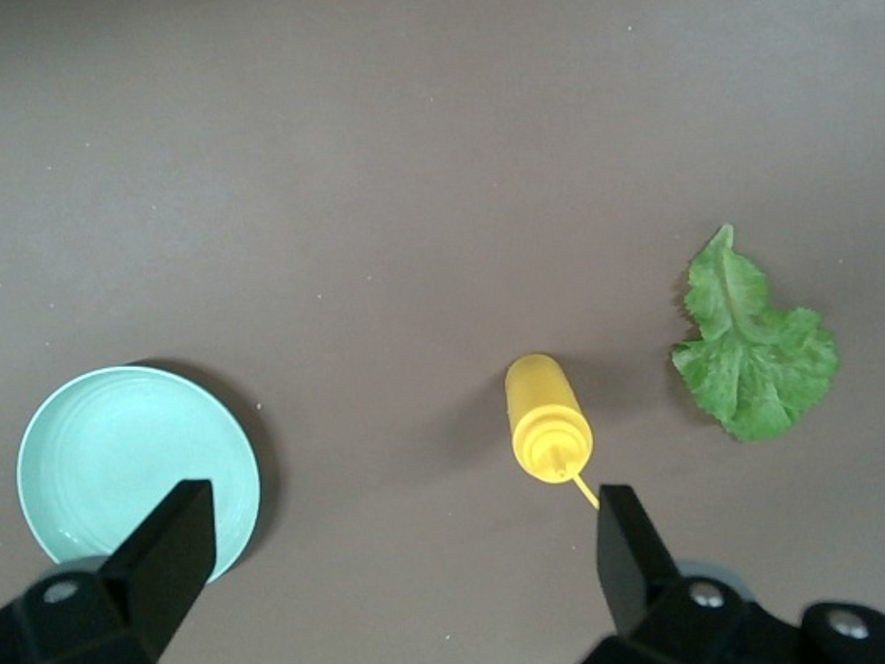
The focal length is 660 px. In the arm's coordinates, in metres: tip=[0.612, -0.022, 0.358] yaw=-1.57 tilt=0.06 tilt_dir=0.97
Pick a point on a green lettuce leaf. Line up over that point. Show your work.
Green lettuce leaf: pixel (760, 367)
Spot straight below the gripper: (459, 299)
Error right in the image ≈ 0.236 m
Error up in the image ≈ -0.055 m
Image right, in the arm's axes = (cos(yaw), sin(yaw)) = (cos(-1.57), sin(-1.57)) = (0.001, -1.000)
Image up, in the arm's axes = (-sin(yaw), cos(yaw)) = (1.000, 0.001)
Move = error right * image right + error up * image up = 0.236 * (0.001, -1.000) + (-0.055) * (1.000, 0.001) = (-0.055, -0.236) m
New position = tip + move = (0.612, -0.022) + (-0.055, -0.236) = (0.557, -0.258) m
Distance to move = sqrt((-0.055)^2 + (-0.236)^2) = 0.242 m
Lined up to begin with (within 0.02 m)? 0.242 >= 0.02, so no
